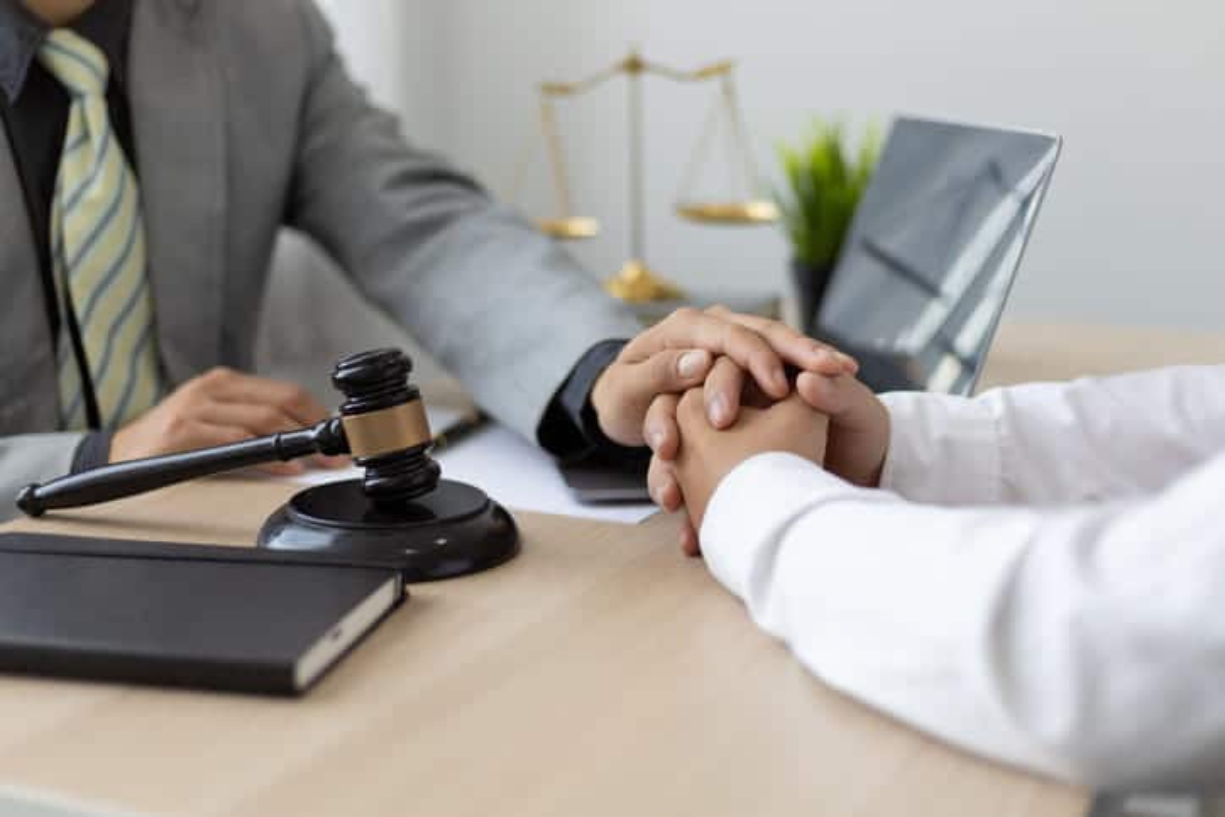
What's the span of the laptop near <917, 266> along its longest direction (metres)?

0.390

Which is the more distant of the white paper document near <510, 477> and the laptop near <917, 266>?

laptop

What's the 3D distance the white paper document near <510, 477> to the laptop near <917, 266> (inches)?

14.0

